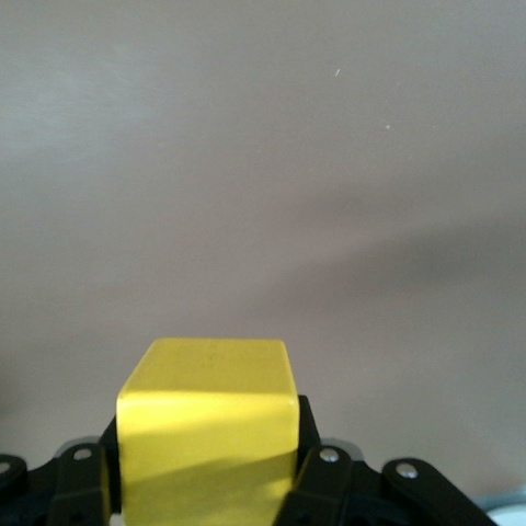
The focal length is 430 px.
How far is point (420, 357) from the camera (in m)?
0.46
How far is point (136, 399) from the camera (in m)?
0.12
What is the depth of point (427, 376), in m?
0.47
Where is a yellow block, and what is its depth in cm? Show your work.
Pixel: (207, 408)
Edges: (117, 432), (297, 432)
Apparent span = 297 - 117 = 180 px
True span ≈ 5.3 cm
Distance from the camera = focal length * true span / apparent span = 430 * 5.3 / 180 = 12.7 cm
